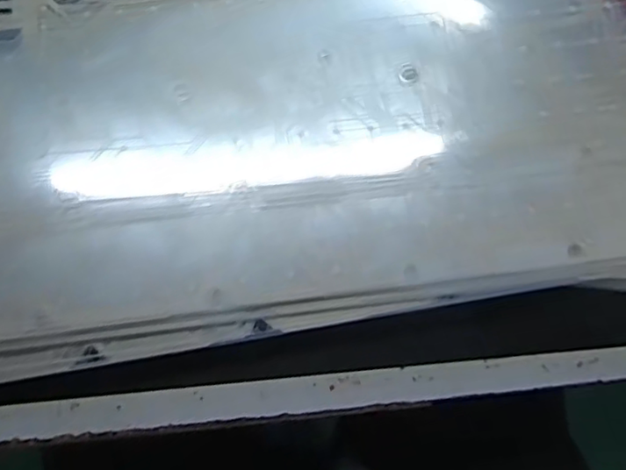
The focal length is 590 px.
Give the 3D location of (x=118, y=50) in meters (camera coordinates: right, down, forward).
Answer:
(-0.109, -0.103, 0.306)

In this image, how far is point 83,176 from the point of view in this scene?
0.972 ft

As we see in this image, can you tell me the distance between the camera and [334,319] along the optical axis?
0.324 m

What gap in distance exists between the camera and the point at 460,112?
328 mm

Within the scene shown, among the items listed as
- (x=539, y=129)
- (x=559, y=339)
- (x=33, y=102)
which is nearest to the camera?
(x=33, y=102)

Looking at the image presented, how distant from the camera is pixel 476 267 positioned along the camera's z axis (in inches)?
12.53

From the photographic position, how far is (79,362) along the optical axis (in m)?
0.310

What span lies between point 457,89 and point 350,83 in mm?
60

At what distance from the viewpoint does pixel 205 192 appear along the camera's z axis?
0.305 metres

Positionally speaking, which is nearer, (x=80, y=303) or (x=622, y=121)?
(x=80, y=303)

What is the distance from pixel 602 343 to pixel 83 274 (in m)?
0.329

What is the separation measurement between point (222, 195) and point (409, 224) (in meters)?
0.099

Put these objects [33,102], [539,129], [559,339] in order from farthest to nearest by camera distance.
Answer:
[559,339] > [539,129] > [33,102]

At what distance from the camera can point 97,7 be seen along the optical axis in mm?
310

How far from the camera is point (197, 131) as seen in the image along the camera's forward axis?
12.21 inches

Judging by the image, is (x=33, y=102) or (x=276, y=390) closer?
(x=33, y=102)

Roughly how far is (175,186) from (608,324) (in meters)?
0.297

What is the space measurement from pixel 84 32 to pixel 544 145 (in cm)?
26.2

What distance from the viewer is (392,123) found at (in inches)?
12.60

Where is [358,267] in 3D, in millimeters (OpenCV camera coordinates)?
(22, 14, 312)

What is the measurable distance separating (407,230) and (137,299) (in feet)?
0.473

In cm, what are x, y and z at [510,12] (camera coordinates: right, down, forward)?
(10.9, -12.6, 32.5)

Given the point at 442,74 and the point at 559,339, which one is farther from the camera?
the point at 559,339
